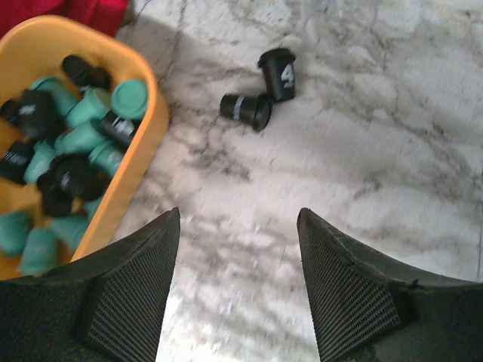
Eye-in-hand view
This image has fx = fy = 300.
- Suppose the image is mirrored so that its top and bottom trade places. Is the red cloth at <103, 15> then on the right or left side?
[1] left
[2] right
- 1
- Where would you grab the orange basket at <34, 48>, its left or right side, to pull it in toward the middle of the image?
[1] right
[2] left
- 1
